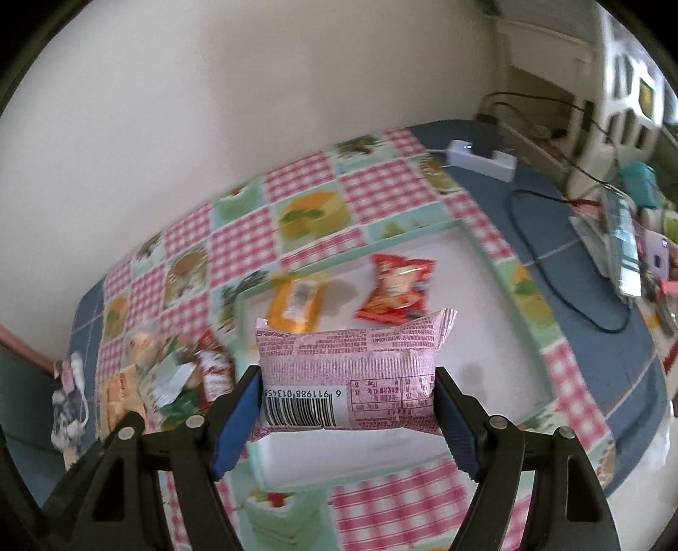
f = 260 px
Depth estimate for the white tray at (466,305), please. No need to be exact. Tell me briefly. Answer: Depth: 10 inches.
Depth estimate for point (201,360), please. No need to be exact. Tell me briefly. Answer: Depth: 10 inches.
Depth estimate for the white power strip at (483,159), please. No need to be exact. Tell me briefly. Answer: Depth: 13 inches.
Depth estimate for the pink snack packet at (351,373), please. No need to be exact. Tell me briefly. Answer: Depth: 4 inches.
Depth estimate for point (230,236), please. No need to be exact. Tell me briefly. Answer: Depth: 16 inches.
Depth estimate for point (352,292), please. No need to be exact. Tell me briefly. Answer: Depth: 12 inches.
